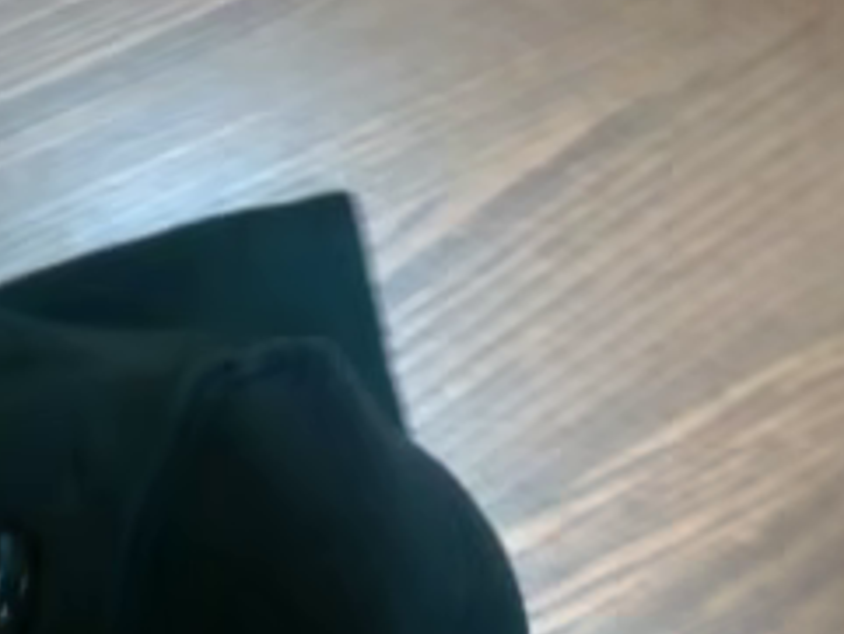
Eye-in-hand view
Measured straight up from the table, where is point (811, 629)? 0 millimetres.
